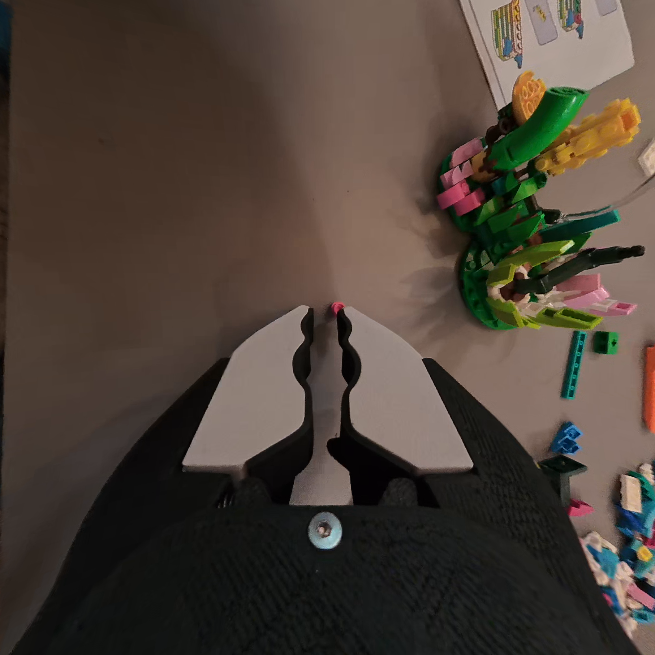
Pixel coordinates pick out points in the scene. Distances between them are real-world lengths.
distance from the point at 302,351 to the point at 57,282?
4.2 in
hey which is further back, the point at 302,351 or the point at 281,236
the point at 281,236
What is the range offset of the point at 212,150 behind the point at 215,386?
1.9 in
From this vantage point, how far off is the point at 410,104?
6.2 in
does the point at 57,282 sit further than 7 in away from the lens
nope
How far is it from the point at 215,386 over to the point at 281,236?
3.4 in
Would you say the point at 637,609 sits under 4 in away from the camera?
nope
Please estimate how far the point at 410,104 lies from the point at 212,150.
4.3 in
